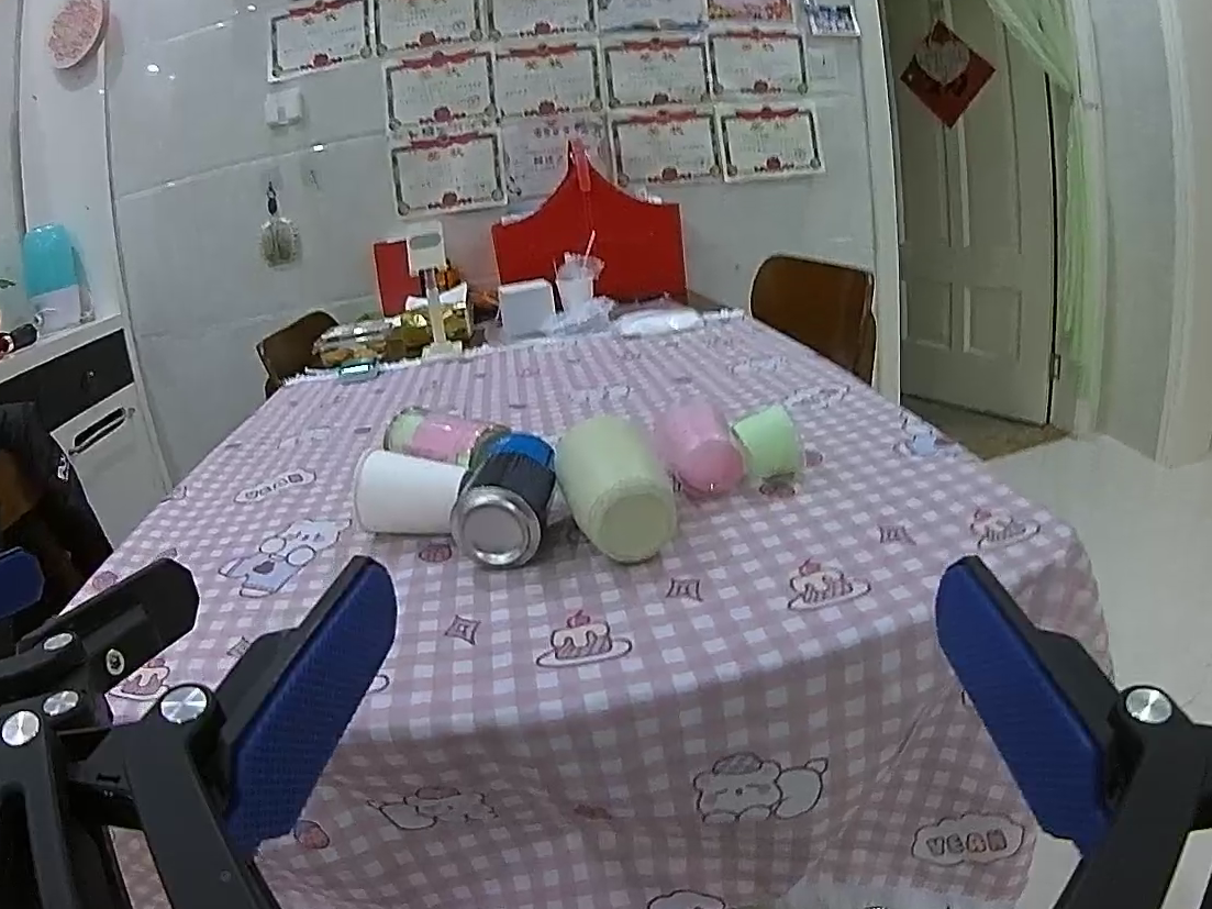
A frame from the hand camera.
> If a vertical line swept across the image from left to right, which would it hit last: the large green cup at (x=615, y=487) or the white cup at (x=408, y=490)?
The large green cup.
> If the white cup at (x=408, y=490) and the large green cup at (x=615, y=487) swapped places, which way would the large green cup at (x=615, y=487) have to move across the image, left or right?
Left.
